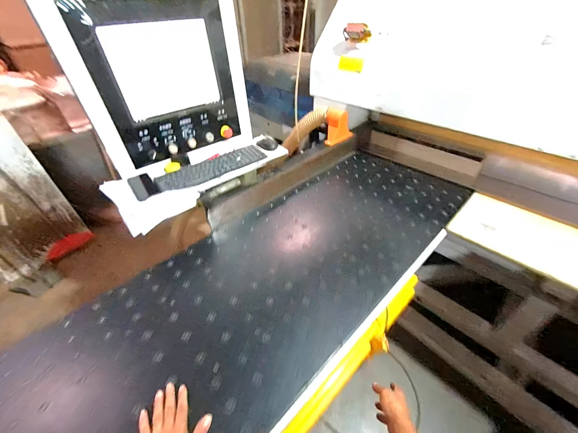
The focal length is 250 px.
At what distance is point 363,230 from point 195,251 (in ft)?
1.964

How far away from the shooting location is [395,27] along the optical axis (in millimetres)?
1054

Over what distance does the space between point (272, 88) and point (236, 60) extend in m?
0.744

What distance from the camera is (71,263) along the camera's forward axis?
80.51 inches

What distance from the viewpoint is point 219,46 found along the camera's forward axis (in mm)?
954

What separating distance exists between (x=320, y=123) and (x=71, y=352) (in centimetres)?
128.9

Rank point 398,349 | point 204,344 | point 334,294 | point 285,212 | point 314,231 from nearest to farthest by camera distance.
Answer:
point 204,344 < point 334,294 < point 314,231 < point 285,212 < point 398,349

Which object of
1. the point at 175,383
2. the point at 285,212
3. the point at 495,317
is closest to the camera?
the point at 175,383

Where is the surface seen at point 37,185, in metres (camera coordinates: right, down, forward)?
(-1.834, -0.225, 1.851)

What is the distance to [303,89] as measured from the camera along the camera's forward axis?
4.628 feet

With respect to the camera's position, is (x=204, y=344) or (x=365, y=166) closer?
(x=204, y=344)

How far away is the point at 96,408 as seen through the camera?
553 millimetres

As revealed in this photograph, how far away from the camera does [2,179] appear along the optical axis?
176.0cm

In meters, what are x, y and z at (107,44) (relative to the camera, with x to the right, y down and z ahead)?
(-0.545, -0.519, 0.763)

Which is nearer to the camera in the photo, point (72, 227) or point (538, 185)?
point (538, 185)

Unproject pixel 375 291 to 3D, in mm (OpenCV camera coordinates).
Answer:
(252, 218, 736)

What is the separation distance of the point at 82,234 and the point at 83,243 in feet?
0.233

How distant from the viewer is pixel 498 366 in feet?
4.317

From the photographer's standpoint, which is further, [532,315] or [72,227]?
[72,227]

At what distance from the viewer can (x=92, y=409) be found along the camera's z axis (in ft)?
1.811

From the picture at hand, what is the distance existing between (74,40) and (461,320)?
6.939 ft

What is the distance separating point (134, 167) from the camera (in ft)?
3.181

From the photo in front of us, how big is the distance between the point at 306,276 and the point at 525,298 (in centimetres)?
116.7
